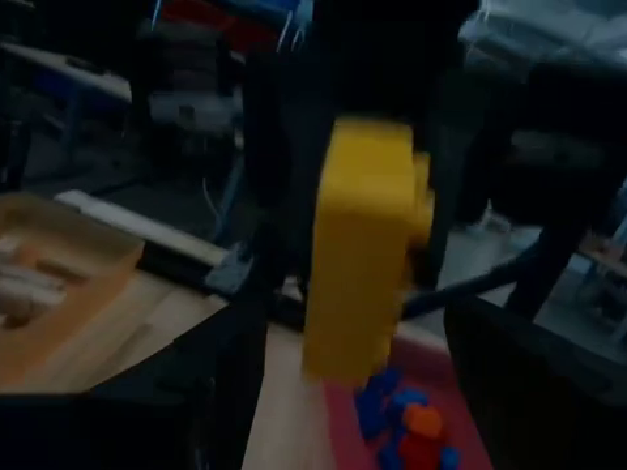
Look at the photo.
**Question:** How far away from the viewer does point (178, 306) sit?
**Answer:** 58.2 centimetres

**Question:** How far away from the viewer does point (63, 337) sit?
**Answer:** 44.0 centimetres

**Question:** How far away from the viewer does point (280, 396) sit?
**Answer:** 49.1 centimetres

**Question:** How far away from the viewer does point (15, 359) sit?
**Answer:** 37.3 centimetres

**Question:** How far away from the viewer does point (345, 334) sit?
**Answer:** 10.5 centimetres

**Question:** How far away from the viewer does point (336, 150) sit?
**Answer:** 9.7 centimetres

